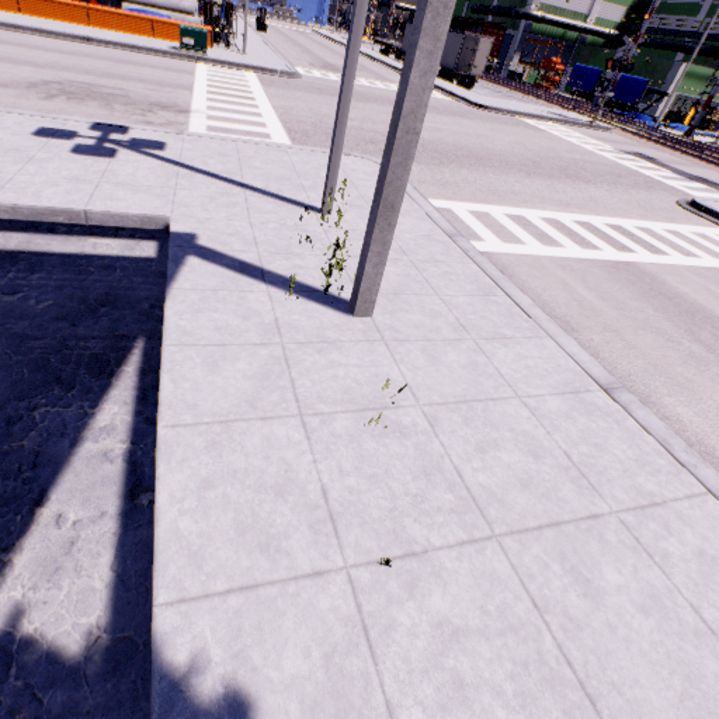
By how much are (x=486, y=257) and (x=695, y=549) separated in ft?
19.3

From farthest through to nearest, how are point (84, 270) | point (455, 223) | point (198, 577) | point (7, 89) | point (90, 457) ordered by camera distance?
point (7, 89) → point (455, 223) → point (84, 270) → point (90, 457) → point (198, 577)

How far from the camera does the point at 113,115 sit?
11655mm

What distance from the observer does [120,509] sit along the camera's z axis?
4.02 m

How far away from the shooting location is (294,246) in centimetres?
698

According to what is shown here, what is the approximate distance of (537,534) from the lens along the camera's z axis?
3785 millimetres

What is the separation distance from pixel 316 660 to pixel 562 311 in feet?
21.9

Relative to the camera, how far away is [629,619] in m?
3.40

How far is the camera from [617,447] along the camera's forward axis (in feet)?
15.9

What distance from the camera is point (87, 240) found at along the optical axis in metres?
6.84

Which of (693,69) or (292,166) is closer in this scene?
(292,166)

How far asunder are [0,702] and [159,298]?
4.56 metres

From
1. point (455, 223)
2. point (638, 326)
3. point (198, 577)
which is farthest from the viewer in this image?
point (455, 223)

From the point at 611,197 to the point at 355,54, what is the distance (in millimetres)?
11952

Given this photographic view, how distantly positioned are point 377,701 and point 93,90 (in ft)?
56.7

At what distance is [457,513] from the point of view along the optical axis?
3771 mm

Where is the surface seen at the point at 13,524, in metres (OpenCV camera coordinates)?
(-2.93, 1.39, 3.71)

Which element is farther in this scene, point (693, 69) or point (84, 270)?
point (693, 69)

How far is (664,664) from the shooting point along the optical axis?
10.5 ft

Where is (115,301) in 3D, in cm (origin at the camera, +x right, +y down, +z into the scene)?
(-336, -81, 598)

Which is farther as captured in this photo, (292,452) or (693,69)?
(693,69)

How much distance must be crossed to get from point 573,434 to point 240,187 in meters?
7.20

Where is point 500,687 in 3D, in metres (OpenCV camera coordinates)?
(0.84, 1.98, 2.87)
